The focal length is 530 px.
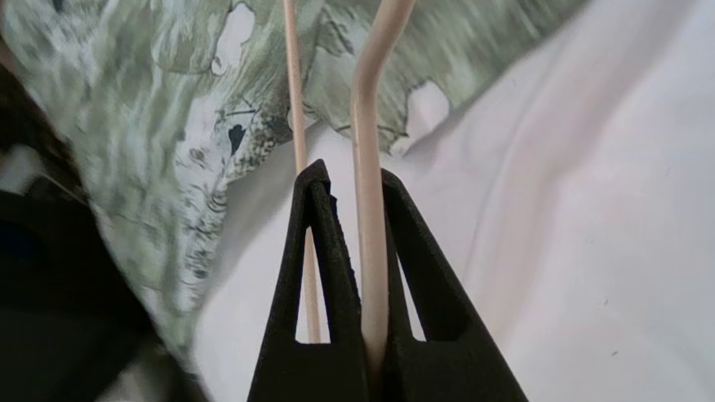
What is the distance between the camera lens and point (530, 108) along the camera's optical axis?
179 mm

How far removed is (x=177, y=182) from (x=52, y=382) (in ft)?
0.776

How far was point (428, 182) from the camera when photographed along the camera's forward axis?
0.676 ft

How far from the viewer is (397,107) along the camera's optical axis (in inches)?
8.29

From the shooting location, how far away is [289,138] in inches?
9.70

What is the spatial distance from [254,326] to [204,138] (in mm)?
107

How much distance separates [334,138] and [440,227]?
0.067 m

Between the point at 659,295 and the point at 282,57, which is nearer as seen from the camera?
the point at 659,295

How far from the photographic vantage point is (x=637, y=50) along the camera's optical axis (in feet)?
0.511

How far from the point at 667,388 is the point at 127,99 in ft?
1.151

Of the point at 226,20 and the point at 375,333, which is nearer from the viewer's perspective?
the point at 375,333

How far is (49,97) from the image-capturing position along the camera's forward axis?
0.481 metres

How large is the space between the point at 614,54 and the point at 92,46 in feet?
1.243

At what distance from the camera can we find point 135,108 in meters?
0.357

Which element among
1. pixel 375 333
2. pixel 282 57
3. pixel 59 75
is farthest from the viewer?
pixel 59 75

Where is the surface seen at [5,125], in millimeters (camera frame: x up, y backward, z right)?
(89, -579, -412)

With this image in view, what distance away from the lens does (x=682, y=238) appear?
0.149 metres

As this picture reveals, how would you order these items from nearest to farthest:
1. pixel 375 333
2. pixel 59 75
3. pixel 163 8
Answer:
pixel 375 333 < pixel 163 8 < pixel 59 75

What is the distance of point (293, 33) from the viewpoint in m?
0.243

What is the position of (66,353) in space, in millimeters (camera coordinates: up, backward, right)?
(-122, -399, -232)

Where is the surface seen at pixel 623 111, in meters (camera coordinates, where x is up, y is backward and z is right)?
(0.026, -0.158, 0.076)
